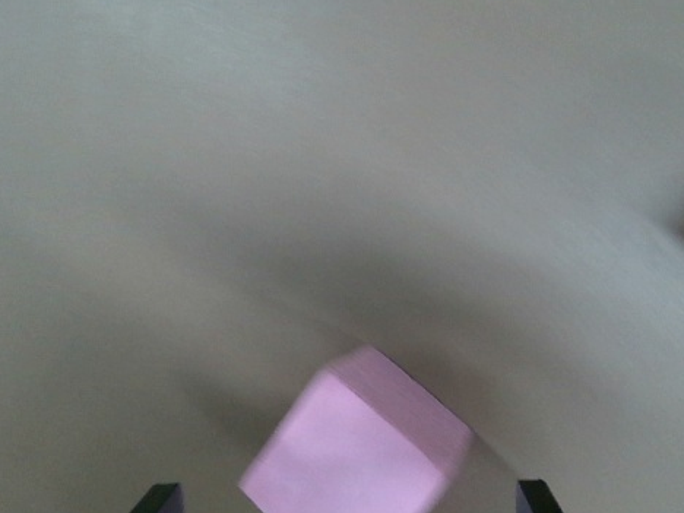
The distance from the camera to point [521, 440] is 240 millimetres.
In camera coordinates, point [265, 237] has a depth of 286 millimetres.
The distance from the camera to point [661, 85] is 226 millimetres.
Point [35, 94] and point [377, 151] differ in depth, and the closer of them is point [377, 151].
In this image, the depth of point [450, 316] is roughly 252 millimetres.
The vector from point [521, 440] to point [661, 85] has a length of 162 millimetres.
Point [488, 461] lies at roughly 244 millimetres from the camera.
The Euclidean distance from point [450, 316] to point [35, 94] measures 267 millimetres.
